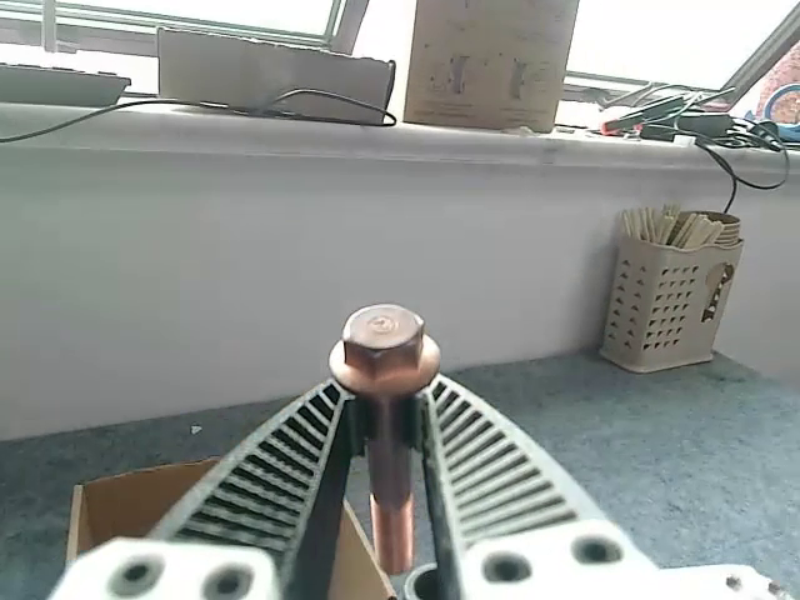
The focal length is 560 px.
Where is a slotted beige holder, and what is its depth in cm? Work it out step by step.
Position in the image: (668, 299)
Edges: (611, 293), (722, 312)
Span in pixels = sqrt((722 - 611)^2 + (312 - 293)^2) = 113 px
Physical span ≈ 14.1 cm
Distance from the camera = focal length * physical span / span in pixels = 560 * 14.1 / 113 = 69.9 cm
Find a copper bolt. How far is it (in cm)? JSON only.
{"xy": [386, 425], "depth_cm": 12.1}
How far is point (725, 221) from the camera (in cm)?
65.9
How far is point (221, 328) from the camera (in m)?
0.51
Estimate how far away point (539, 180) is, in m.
0.60
